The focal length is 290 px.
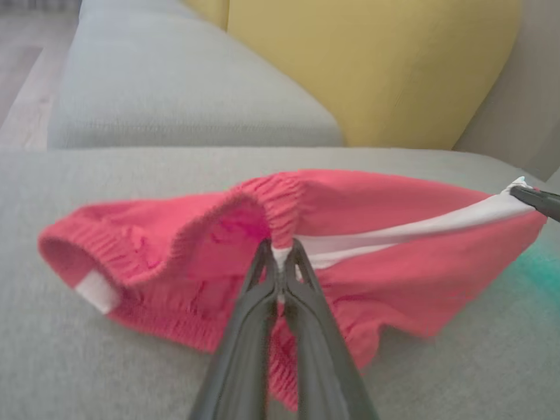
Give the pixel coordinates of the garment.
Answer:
(383, 256)

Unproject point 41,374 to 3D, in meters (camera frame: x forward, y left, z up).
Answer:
(0.127, 0.115, -0.079)

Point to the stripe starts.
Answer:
(281, 252)

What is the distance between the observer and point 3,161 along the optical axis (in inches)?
9.87

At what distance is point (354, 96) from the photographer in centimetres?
67.2

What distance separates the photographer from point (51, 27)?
206.9 cm

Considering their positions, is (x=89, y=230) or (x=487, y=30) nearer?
(x=89, y=230)

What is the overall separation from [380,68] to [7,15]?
307.1 cm

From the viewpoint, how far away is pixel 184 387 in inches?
5.39

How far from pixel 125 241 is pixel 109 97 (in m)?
0.424

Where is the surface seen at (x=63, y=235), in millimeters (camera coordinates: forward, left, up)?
(126, 98, -12)

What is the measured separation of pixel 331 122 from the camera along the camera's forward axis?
0.645 metres

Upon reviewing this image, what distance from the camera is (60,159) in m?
0.270

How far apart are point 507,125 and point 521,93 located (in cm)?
7.3

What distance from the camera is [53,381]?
126mm

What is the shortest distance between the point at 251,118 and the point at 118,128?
0.224 m

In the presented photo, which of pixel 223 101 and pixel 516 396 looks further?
pixel 223 101

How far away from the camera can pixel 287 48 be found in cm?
90.1
